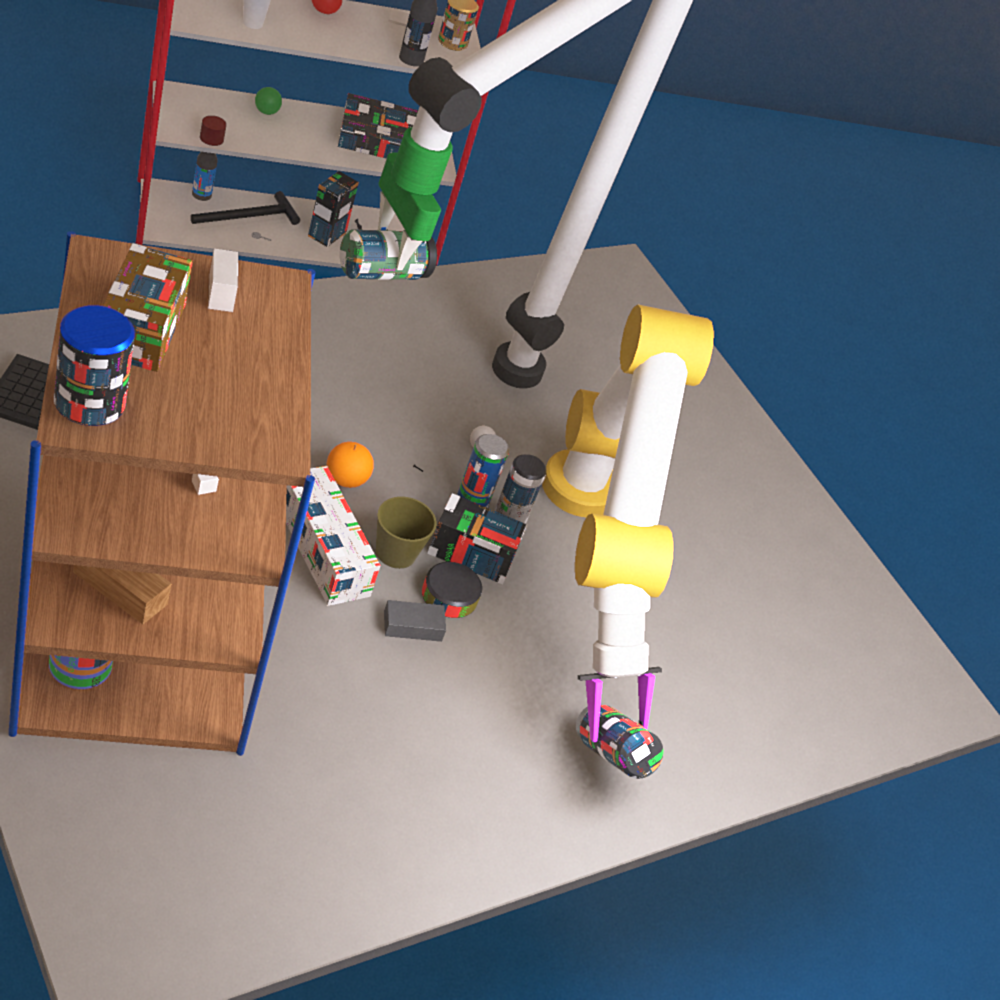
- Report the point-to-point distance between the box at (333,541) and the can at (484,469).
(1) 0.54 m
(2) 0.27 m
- (2)
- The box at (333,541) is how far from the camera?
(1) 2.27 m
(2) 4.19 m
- (1)
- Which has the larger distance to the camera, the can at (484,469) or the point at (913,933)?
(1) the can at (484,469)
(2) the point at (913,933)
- (2)
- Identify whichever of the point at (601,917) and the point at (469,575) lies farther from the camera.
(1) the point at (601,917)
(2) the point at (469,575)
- (1)
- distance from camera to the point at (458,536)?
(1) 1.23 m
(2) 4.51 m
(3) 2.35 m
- (3)
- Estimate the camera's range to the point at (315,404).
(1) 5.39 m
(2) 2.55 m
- (2)
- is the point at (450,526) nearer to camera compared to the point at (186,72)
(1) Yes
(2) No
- (1)
